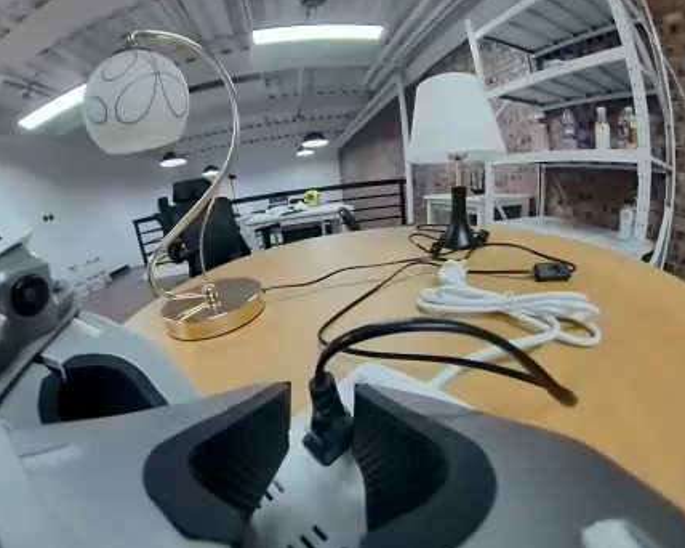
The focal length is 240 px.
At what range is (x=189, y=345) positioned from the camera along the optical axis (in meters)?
0.24

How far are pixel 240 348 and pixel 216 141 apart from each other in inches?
212.47

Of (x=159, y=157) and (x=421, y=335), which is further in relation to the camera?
(x=159, y=157)

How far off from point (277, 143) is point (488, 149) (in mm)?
4937

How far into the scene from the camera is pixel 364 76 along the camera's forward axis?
290.4 centimetres

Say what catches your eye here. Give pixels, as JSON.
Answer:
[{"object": "plug", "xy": [325, 419]}]

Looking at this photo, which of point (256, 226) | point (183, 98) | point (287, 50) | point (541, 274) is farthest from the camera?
point (287, 50)

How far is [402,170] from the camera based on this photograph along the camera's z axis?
3.27 meters

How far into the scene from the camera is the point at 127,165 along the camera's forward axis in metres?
3.34

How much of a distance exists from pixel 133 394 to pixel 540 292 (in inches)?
16.11

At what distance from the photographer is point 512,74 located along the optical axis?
1.27 m

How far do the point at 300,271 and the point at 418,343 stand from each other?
29.9 centimetres

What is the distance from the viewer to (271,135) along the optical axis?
4.28m

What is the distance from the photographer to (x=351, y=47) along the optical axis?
2105mm

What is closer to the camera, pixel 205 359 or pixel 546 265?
pixel 205 359

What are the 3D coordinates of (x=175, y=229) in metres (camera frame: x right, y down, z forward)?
(-0.204, -0.053, 0.253)

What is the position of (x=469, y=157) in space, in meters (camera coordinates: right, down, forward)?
(0.276, -0.247, 0.455)

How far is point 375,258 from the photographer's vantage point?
49.6 centimetres
